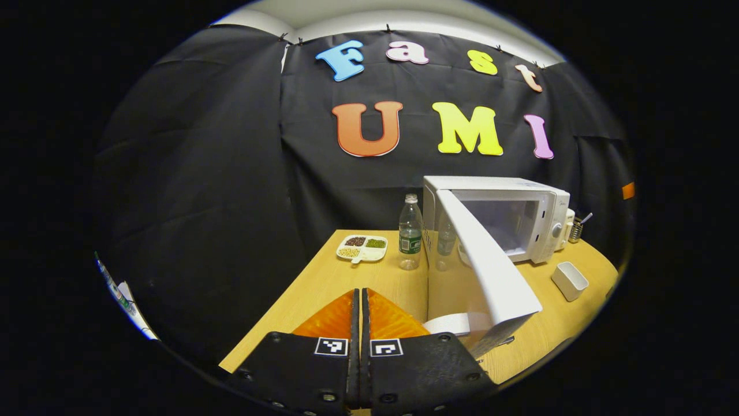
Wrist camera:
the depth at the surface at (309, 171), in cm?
Depth: 73 centimeters.
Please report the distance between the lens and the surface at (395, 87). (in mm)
654 millimeters.
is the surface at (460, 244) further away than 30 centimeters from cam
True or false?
False
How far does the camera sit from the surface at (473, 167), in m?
Somewhere near 0.72 meters.
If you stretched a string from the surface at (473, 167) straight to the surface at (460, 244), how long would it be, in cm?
~74 centimeters
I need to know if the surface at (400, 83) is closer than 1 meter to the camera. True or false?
True
